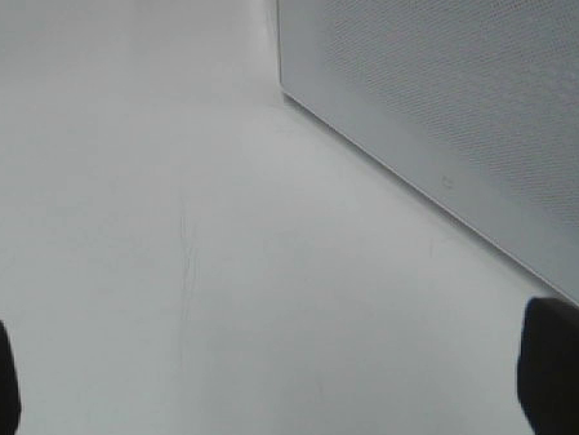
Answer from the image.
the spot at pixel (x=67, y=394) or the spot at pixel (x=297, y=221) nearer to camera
spot at pixel (x=67, y=394)
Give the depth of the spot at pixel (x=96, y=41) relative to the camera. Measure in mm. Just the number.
612
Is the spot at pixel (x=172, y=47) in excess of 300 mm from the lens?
Yes.
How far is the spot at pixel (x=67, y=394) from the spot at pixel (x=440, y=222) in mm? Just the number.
273
